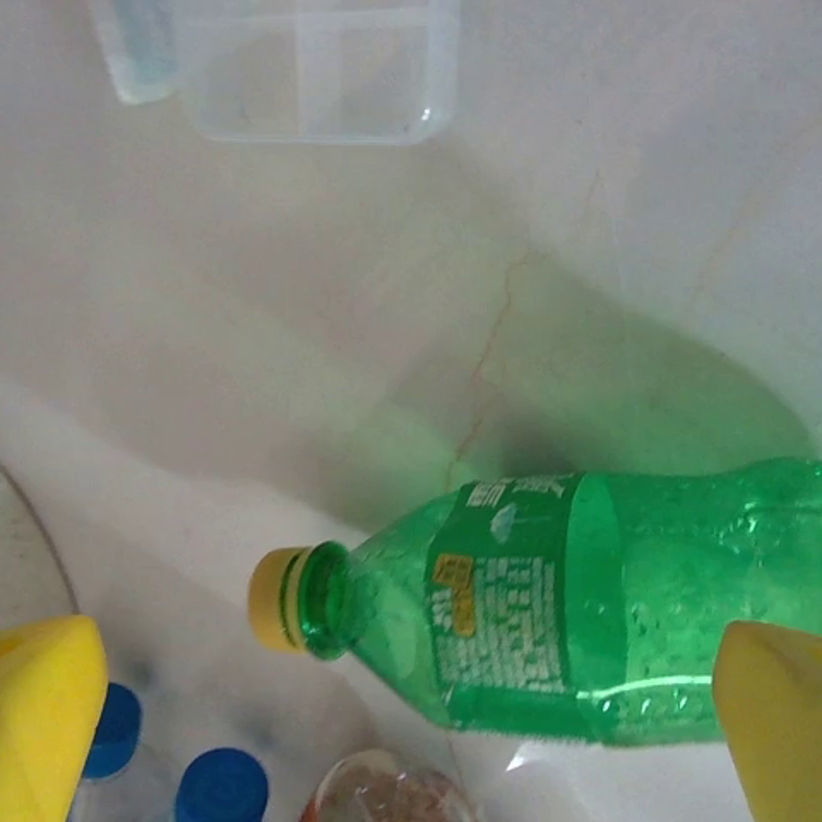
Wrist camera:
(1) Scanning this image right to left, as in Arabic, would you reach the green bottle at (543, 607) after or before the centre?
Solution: before
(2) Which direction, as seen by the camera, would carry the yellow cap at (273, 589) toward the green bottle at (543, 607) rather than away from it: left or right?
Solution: right
